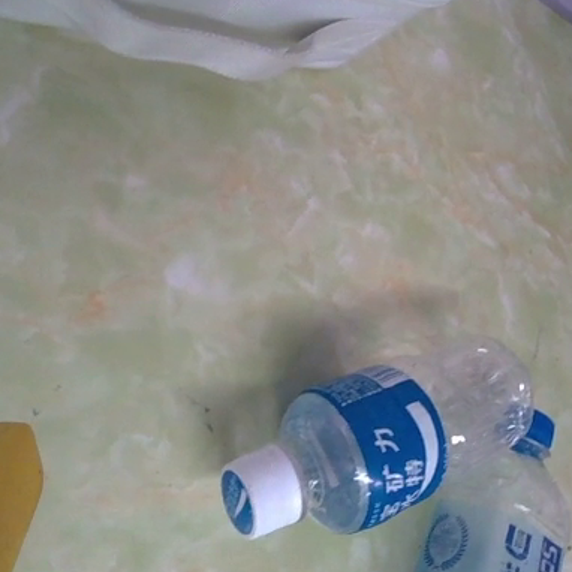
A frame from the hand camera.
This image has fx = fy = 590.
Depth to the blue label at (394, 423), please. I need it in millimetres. 241 millimetres
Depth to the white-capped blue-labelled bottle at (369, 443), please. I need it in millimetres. 232 millimetres
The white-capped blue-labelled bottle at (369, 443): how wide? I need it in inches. 2.3 inches
